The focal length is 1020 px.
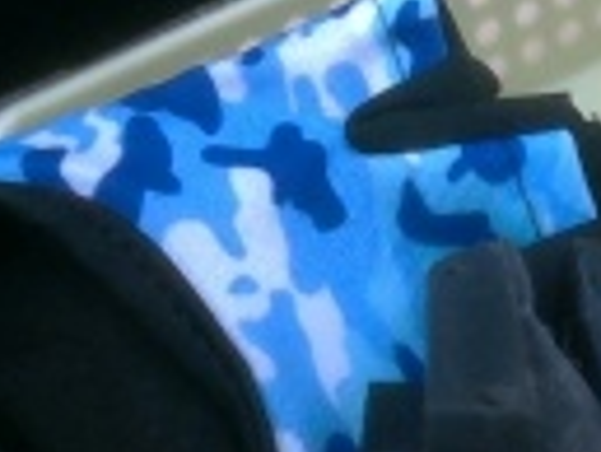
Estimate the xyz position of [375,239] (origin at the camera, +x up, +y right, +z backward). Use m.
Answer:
(-0.002, 0.010, -0.127)

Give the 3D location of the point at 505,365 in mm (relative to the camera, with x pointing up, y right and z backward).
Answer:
(-10, 15, -74)

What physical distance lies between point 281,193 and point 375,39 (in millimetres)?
24

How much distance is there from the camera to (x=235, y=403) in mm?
125

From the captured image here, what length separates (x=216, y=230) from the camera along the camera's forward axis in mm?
131

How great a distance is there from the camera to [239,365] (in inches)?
4.93

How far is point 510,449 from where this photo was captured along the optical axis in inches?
2.75

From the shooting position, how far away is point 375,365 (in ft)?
0.407

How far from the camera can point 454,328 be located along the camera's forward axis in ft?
0.264

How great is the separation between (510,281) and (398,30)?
0.055m

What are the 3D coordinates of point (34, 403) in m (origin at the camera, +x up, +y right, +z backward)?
(-0.022, -0.033, -0.133)

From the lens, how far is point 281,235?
12.9 centimetres

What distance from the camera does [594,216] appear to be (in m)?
0.104

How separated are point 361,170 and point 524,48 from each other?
0.236 m

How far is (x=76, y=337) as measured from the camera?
5.25 inches
